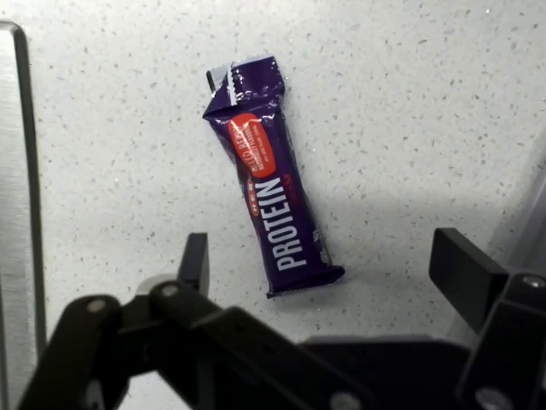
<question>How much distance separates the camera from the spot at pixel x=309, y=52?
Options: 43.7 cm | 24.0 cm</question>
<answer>24.0 cm</answer>
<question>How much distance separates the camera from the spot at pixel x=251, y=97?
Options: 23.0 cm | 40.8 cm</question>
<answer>23.0 cm</answer>
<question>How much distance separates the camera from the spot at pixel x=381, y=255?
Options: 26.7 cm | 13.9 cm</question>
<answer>26.7 cm</answer>
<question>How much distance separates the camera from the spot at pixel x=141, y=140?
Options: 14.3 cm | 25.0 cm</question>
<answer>25.0 cm</answer>
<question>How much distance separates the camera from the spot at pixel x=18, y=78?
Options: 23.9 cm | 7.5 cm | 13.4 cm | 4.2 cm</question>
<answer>23.9 cm</answer>
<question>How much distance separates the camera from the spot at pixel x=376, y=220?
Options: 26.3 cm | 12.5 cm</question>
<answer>26.3 cm</answer>
